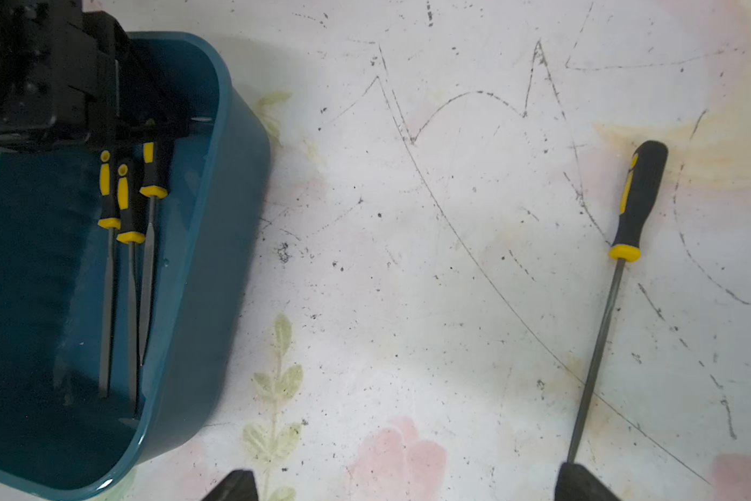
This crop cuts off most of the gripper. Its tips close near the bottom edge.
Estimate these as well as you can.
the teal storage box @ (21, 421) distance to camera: 23 centimetres
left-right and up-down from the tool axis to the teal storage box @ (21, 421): 25 centimetres to the left; 9 centimetres down
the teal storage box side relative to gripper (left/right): left
